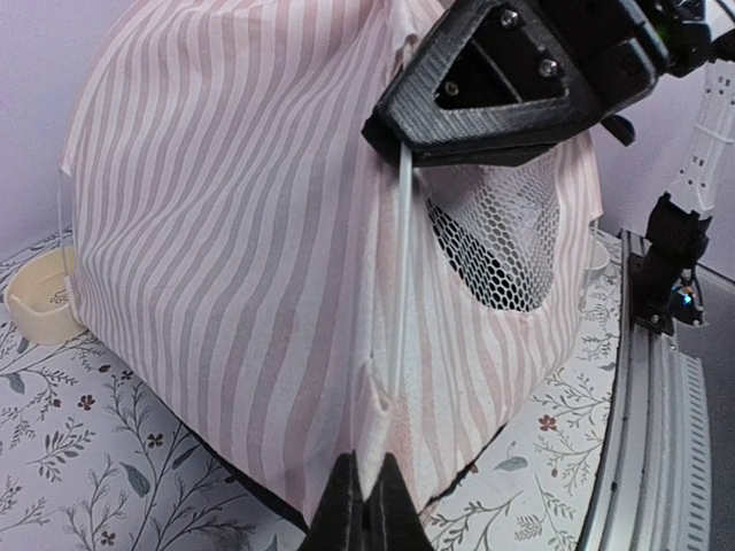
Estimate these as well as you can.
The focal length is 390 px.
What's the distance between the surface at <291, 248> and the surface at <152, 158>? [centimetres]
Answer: 14.4 centimetres
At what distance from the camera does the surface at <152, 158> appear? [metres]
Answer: 0.216 metres
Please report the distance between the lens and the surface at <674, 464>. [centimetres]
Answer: 25.1 centimetres
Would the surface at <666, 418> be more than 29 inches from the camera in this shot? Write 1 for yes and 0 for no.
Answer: 0
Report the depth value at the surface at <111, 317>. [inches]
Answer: 9.1 inches
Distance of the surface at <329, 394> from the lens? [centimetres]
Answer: 11.6 centimetres
